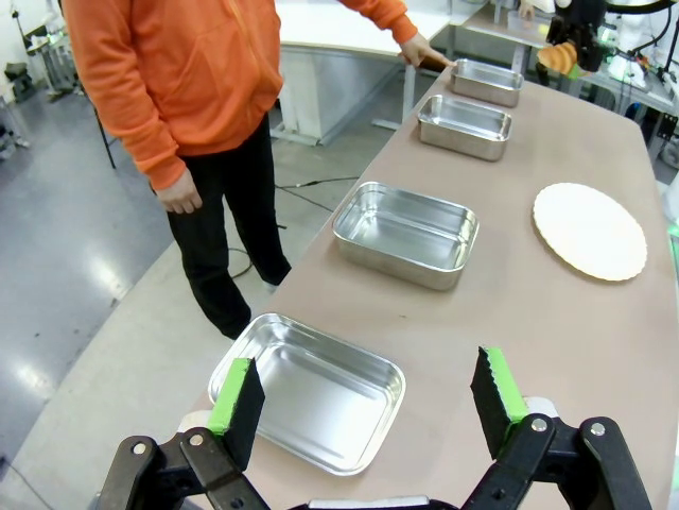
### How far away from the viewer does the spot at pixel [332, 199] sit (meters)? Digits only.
1.91

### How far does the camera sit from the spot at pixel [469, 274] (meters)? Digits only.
0.52

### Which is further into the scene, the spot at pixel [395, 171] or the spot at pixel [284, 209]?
spot at pixel [284, 209]

